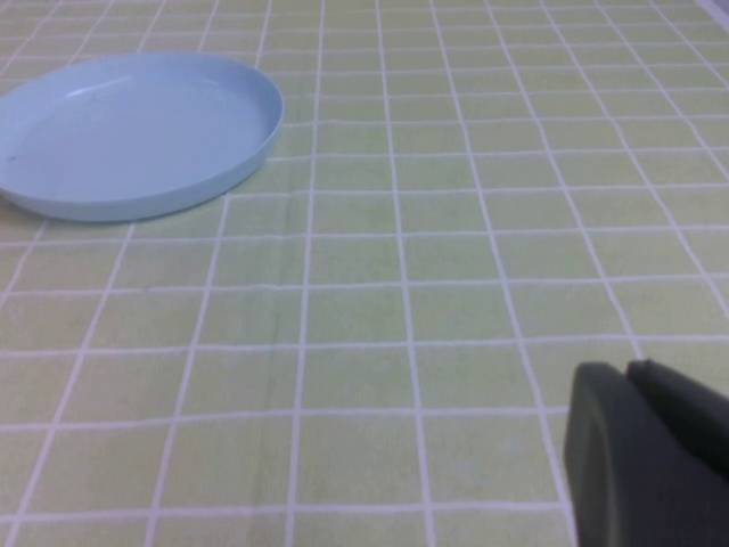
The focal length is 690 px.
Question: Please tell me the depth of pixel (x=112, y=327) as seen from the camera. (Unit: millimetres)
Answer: approximately 321 millimetres

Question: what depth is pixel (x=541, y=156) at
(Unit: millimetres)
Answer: approximately 426 millimetres

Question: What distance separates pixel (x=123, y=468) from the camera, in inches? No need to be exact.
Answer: approximately 10 inches

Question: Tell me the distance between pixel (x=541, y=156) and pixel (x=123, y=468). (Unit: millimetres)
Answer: approximately 298 millimetres

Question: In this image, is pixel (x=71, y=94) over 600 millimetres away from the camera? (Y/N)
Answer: N

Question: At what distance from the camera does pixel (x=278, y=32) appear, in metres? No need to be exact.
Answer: approximately 0.59 metres

